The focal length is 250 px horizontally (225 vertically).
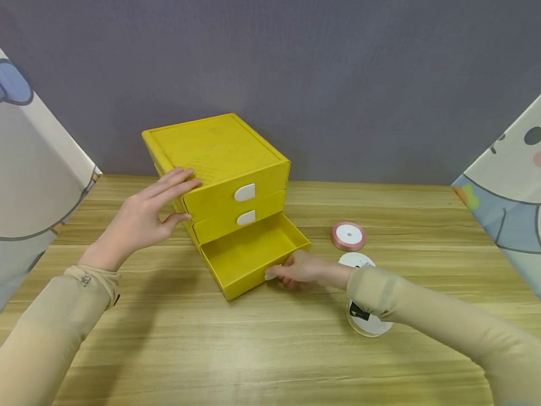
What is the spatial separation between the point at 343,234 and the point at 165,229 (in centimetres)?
37.7

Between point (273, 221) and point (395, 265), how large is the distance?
28.9 cm

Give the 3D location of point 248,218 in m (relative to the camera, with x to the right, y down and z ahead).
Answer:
(-0.040, 0.033, 0.477)

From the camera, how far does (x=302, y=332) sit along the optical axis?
0.435 metres

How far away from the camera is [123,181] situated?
0.696m

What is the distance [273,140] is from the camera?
585mm

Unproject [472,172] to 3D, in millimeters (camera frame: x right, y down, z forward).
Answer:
(556, -93, 659)

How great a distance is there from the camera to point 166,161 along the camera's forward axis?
0.419 metres

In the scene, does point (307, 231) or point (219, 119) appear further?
point (307, 231)

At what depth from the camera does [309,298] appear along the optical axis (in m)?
0.472

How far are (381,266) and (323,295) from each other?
0.158 meters

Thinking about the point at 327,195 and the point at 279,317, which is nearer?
the point at 279,317

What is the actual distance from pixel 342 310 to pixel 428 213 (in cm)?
39.3

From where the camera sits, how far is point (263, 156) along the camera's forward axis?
1.441 feet

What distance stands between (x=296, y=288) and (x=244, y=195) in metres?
0.222

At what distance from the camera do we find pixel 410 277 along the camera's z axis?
513mm

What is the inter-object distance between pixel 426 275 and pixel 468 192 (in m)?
0.339

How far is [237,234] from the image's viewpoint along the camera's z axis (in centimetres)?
57.0

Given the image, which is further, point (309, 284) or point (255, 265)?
point (255, 265)

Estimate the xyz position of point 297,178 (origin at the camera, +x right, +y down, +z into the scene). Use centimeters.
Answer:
(7.5, -7.4, 70.2)

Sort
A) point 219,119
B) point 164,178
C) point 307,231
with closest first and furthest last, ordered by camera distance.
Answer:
point 164,178, point 219,119, point 307,231

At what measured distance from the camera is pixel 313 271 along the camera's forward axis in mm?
388

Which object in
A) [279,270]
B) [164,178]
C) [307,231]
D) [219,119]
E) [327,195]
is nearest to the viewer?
[164,178]
